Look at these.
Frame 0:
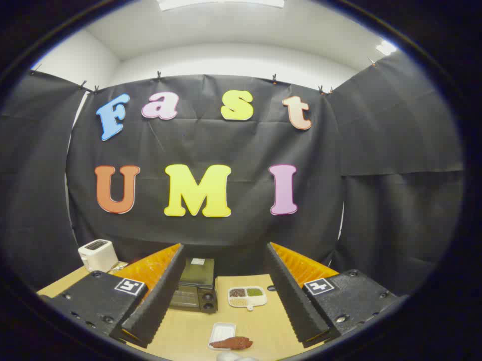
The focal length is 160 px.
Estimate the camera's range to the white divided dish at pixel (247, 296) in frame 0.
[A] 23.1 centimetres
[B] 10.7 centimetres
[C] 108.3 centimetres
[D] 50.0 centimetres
[D] 50.0 centimetres

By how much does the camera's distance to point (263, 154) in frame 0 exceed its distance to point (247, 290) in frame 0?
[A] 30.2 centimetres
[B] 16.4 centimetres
[A] 30.2 centimetres

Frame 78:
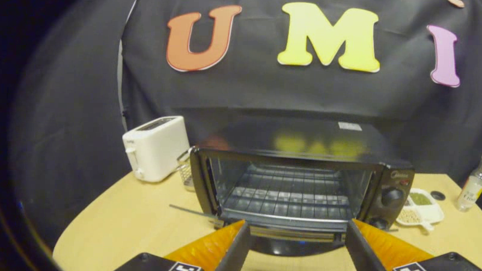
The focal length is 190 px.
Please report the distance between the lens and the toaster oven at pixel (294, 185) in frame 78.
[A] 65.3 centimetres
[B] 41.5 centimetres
[B] 41.5 centimetres

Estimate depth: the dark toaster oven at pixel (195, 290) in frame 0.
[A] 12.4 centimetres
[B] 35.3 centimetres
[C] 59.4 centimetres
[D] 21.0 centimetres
[B] 35.3 centimetres

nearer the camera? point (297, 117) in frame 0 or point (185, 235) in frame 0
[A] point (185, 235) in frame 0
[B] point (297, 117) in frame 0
[A] point (185, 235) in frame 0

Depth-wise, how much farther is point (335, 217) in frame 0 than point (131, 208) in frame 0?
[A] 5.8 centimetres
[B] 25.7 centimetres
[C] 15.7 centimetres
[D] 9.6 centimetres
[C] 15.7 centimetres

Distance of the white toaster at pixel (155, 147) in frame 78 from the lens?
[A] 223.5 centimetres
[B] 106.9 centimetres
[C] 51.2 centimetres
[C] 51.2 centimetres

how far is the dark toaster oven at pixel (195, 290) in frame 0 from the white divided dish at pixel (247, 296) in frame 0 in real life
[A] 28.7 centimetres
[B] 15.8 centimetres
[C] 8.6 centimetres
[A] 28.7 centimetres

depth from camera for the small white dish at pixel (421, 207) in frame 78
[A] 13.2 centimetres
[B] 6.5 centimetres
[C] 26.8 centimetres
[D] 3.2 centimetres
[C] 26.8 centimetres

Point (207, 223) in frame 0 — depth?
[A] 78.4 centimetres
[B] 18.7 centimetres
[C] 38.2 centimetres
[A] 78.4 centimetres

